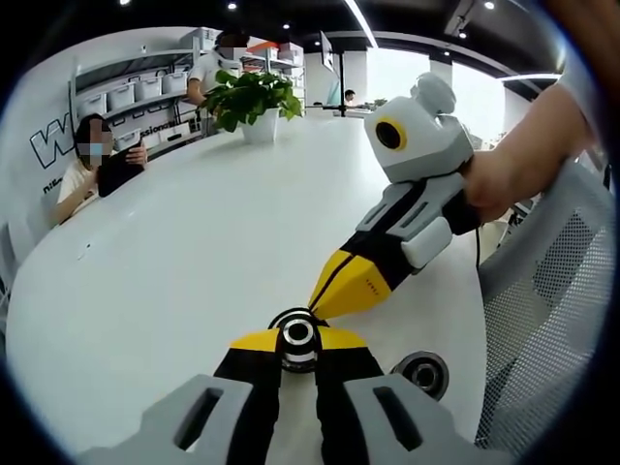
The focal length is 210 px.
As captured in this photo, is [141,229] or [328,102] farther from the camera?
[328,102]

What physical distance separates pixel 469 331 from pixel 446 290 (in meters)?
0.051

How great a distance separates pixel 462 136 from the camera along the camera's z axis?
10.2 cm

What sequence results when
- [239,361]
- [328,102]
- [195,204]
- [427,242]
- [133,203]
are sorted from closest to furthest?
1. [239,361]
2. [427,242]
3. [195,204]
4. [133,203]
5. [328,102]

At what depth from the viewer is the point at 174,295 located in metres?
0.167

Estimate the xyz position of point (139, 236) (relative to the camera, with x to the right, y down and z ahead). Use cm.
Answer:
(-27.1, 0.2, 24.9)

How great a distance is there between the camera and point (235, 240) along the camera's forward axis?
235mm

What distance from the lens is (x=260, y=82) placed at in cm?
55.1

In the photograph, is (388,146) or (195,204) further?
(195,204)

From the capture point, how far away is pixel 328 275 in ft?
0.436

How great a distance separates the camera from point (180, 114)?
2023 mm

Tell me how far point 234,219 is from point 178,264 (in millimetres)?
102

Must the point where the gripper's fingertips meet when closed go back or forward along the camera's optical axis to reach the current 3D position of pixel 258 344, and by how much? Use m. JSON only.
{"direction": "back", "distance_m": 0.028}

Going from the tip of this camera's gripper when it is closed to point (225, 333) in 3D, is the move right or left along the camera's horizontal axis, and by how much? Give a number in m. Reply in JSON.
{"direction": "left", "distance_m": 0.068}

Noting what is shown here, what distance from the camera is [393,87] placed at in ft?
12.316

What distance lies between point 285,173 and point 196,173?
255mm

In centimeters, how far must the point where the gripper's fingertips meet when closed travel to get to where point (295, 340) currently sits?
1.4

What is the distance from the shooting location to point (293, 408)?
0.096 m

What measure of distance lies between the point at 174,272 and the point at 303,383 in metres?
0.175

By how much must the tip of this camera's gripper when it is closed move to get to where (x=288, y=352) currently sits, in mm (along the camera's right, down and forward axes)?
(-16, 16, 1)

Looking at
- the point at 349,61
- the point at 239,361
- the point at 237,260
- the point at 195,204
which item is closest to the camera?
the point at 239,361

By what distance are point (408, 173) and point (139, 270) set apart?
1.013ft

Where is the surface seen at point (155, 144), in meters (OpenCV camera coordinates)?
(-1.723, -1.035, 1.689)

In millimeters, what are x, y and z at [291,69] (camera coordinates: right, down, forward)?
(-356, -3726, 3465)

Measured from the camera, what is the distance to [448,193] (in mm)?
103

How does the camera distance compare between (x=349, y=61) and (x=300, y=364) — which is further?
(x=349, y=61)

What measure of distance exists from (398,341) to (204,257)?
0.211 metres
